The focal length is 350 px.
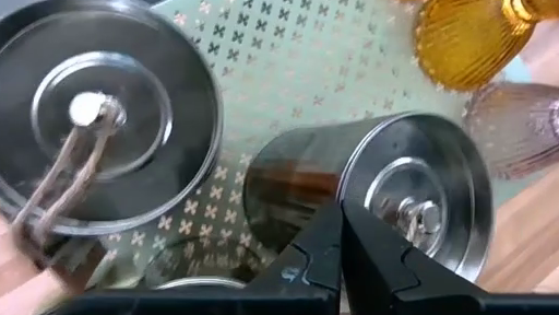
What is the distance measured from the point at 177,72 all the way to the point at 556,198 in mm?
464

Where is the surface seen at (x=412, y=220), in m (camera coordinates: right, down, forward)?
(0.050, 0.023, 0.128)

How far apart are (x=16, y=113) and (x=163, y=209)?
0.051 metres

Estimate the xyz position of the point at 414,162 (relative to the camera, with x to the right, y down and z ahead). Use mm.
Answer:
(52, 2, 132)

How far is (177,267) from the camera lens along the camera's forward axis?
20.0 cm

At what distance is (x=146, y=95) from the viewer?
0.120m

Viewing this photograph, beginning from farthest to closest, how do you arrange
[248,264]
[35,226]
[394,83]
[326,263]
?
[394,83] > [248,264] > [35,226] > [326,263]

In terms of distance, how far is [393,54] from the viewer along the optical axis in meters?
0.229

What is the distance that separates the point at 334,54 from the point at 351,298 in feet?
0.555

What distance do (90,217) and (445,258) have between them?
0.421 feet

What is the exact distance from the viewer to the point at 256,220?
7.66 inches

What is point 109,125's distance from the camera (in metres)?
0.117

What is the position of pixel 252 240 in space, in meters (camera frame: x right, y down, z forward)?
(-0.015, 0.048, 0.207)

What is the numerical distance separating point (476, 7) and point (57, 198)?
8.65 inches

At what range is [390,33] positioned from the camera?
229mm

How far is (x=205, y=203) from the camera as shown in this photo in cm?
20.5

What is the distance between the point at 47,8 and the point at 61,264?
79 millimetres

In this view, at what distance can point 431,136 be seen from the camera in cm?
13.3

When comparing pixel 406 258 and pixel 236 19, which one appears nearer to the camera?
pixel 406 258

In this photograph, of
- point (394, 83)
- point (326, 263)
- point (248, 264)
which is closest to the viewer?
point (326, 263)

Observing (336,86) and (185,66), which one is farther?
(336,86)

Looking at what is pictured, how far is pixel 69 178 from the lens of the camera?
0.113 m

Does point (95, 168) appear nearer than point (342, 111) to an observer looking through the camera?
Yes
